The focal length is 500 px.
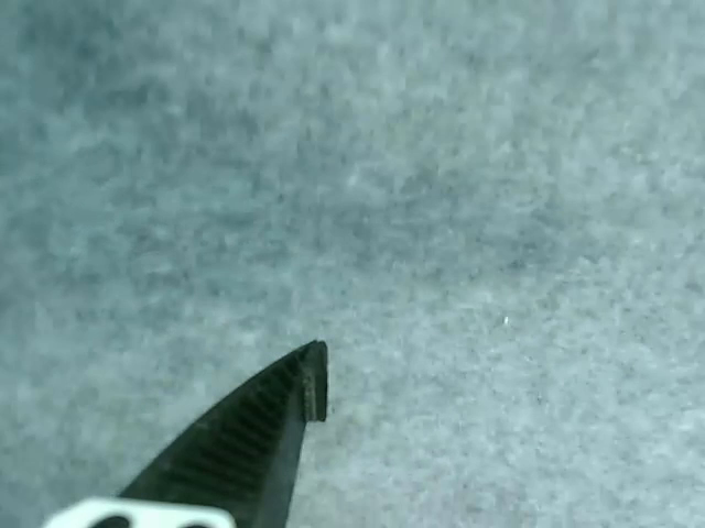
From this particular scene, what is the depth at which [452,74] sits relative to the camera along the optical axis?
11.8cm

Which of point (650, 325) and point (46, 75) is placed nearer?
point (46, 75)

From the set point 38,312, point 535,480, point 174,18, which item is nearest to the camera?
point 174,18

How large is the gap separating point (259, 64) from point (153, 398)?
95mm

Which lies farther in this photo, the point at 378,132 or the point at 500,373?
the point at 500,373

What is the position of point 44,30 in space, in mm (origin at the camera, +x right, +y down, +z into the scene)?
(-74, -54, 114)

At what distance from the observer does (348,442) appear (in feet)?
0.48

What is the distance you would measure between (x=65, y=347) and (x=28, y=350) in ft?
0.03

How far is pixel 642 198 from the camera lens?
0.13 metres

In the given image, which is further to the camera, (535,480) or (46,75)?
(535,480)

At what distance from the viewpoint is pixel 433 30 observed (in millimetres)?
116

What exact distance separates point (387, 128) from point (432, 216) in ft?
0.08

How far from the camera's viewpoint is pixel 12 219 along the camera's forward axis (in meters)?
0.13

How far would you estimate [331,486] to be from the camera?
0.15 m

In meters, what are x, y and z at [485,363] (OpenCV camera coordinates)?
(0.035, 0.029, 0.144)

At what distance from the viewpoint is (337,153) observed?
0.12 m

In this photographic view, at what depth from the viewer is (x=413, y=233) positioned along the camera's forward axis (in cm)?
13.1

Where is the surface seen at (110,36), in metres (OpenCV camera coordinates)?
(-0.059, -0.052, 0.114)

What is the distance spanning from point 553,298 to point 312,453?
83 millimetres

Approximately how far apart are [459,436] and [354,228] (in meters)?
0.07

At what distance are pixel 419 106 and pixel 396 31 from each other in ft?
0.06

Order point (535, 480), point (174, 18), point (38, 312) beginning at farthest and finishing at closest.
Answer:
point (535, 480) → point (38, 312) → point (174, 18)

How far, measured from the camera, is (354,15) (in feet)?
0.38
